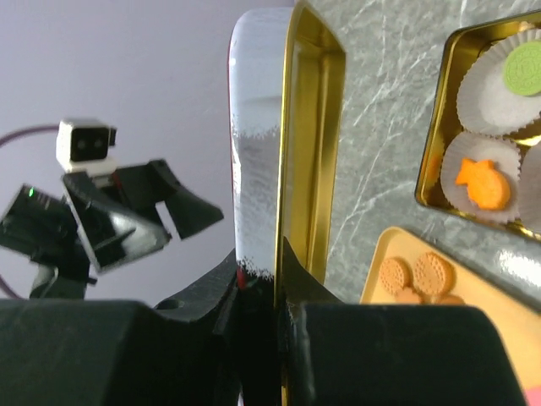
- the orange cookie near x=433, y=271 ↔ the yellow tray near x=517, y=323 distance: 9.0 cm
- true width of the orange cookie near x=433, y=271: 4.6 cm
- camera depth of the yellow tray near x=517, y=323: 29.8 cm
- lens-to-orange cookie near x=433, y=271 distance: 37.0 cm
